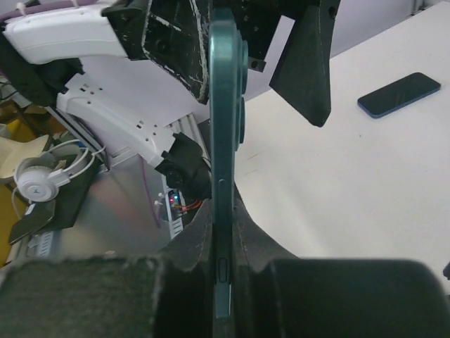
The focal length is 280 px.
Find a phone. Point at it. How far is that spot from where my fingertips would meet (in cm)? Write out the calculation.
Where the fingertips would meet: pixel (223, 205), depth: about 14.9 cm
Phone: pixel (403, 91), depth: about 57.6 cm
Ahead = object depth - fingertip depth = 57.6 - 14.9 = 42.7 cm
Right of the fingertips: about 37.9 cm
Down from the fingertips: about -18.9 cm
Straight-line distance = sqrt(ahead^2 + right^2 + down^2) = sqrt(42.7^2 + 37.9^2 + (-18.9)^2) = 60.1 cm
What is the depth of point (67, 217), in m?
0.71
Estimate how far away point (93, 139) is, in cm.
77.5
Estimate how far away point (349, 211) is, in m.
0.46
